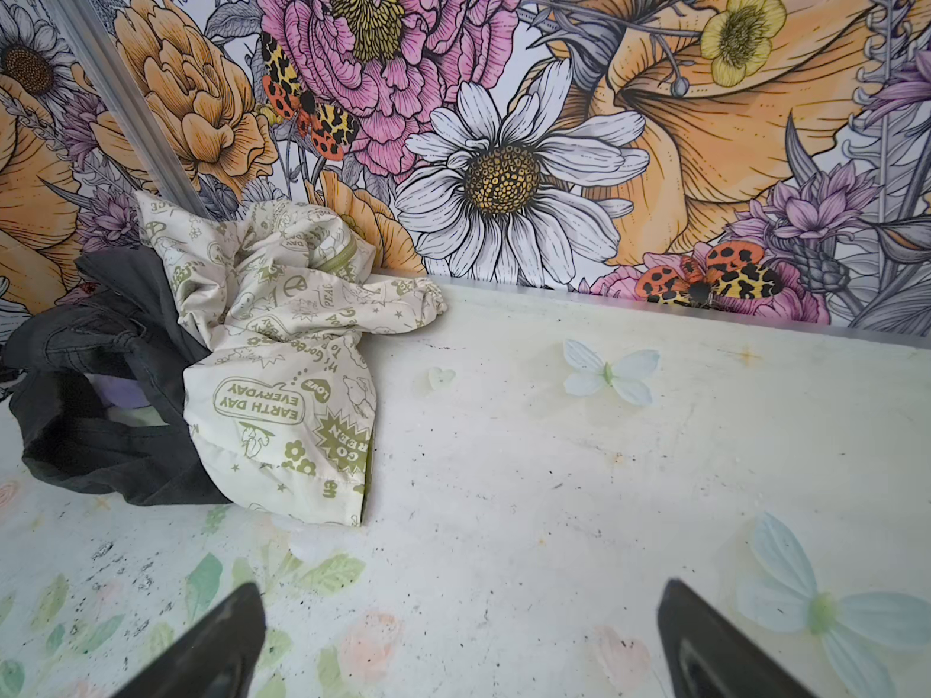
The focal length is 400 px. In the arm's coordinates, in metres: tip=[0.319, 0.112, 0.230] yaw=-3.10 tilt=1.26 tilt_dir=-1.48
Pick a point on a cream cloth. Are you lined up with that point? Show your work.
Cream cloth: pixel (283, 344)
Spot straight below the gripper: below the picture
Error right in the picture ≈ -0.202 m
Error up in the picture ≈ 0.284 m
Picture right, in the arm's axes = (cos(yaw), sin(yaw)) = (cos(-3.10), sin(-3.10)) = (-0.999, -0.042)
Picture up, in the arm's axes = (-sin(yaw), cos(yaw)) = (0.042, -0.999)
Move = error right · picture right + error up · picture up = -0.202 · (-0.999, -0.042) + 0.284 · (0.042, -0.999) = (0.214, -0.275) m
Target = tip + move = (0.319, 0.112) + (0.214, -0.275) = (0.533, -0.163) m
Length of the move = √(0.214² + (-0.275)²) = 0.348 m
Lined up (within 0.02 m)? 0.348 ≥ 0.02, so no
